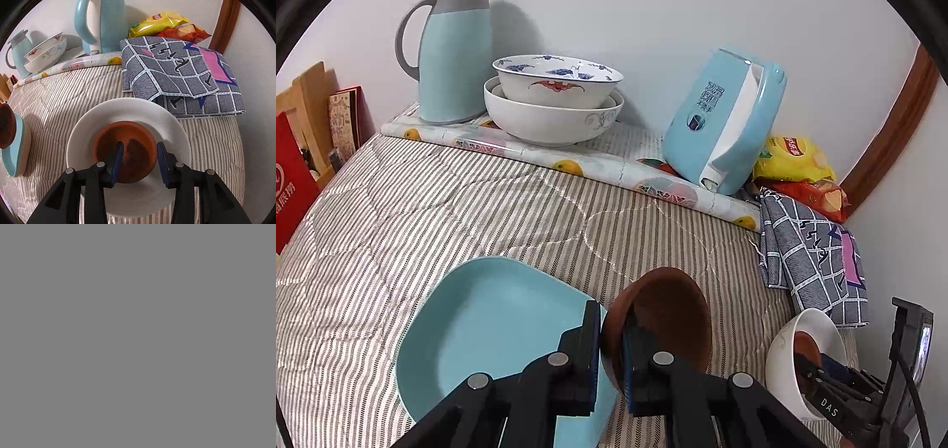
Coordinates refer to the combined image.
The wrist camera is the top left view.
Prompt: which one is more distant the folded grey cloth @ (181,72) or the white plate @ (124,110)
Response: the folded grey cloth

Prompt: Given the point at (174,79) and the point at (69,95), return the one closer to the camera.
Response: the point at (174,79)

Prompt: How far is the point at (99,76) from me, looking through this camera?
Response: 0.215 m

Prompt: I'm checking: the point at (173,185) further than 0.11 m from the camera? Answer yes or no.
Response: no

